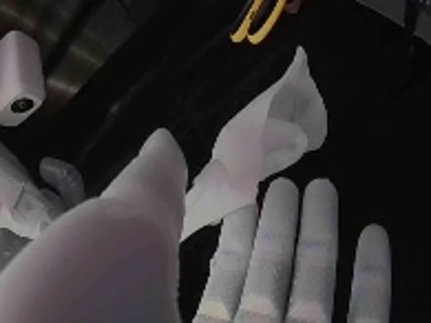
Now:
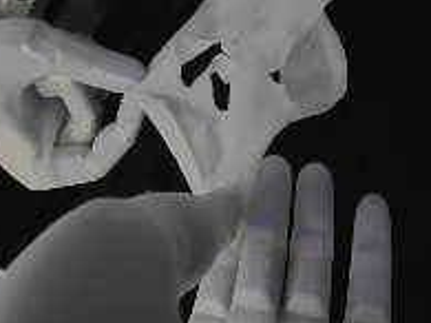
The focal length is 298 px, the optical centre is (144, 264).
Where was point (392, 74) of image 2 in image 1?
[394, 209]
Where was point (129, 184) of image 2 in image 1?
hidden
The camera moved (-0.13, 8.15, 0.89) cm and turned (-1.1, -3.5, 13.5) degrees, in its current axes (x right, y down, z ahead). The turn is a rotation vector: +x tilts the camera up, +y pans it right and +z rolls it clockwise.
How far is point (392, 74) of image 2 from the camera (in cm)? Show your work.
Same point in image 1: (394, 209)
Lens distortion: too large to triangulate
Estimated depth ≈ 39.4 cm
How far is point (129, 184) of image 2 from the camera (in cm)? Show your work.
Same point in image 1: hidden, so can't triangulate
Estimated depth ≈ 97.9 cm
